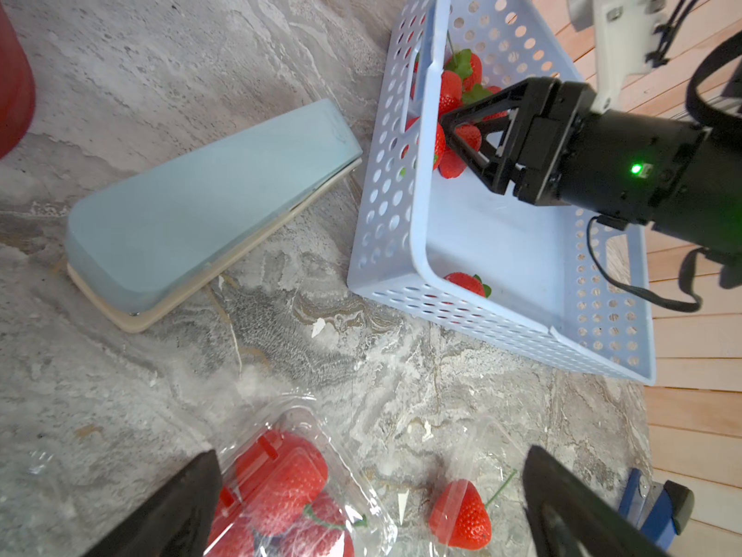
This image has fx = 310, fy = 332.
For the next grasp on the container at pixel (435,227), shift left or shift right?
Right
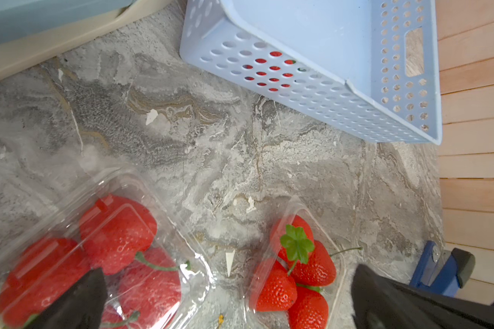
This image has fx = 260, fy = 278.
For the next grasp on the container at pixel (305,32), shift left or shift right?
Right
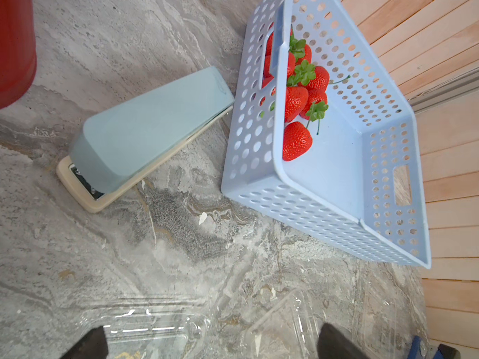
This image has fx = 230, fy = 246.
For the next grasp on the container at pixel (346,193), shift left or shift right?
Right
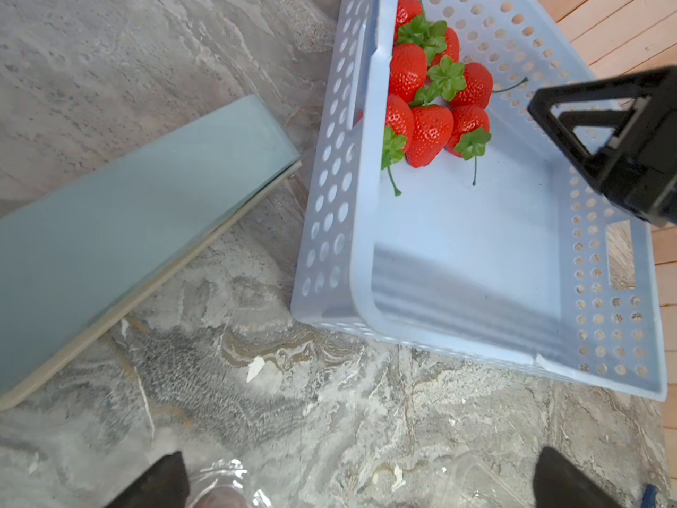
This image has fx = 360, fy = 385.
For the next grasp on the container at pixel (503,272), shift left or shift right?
Right
